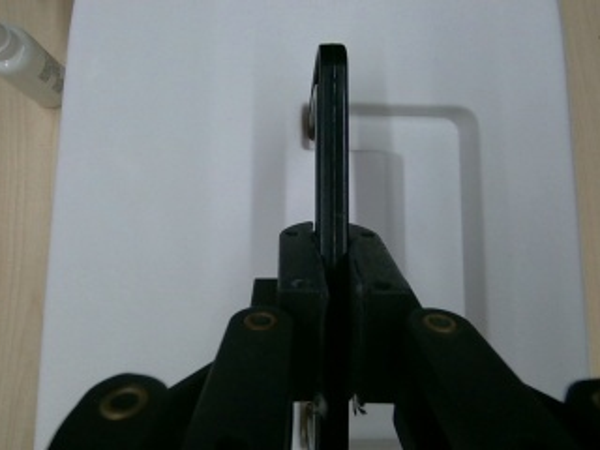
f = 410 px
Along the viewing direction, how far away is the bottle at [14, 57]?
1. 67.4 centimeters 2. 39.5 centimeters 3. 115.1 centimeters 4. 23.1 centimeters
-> 4
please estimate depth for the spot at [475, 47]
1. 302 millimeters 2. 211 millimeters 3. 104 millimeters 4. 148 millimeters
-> 4
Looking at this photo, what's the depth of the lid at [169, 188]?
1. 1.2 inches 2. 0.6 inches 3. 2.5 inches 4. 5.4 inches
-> 4
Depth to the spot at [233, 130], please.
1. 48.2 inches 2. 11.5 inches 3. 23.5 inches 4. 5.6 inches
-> 4
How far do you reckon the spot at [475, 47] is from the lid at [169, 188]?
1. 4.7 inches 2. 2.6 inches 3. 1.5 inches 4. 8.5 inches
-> 1
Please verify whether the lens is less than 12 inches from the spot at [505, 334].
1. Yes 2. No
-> 1
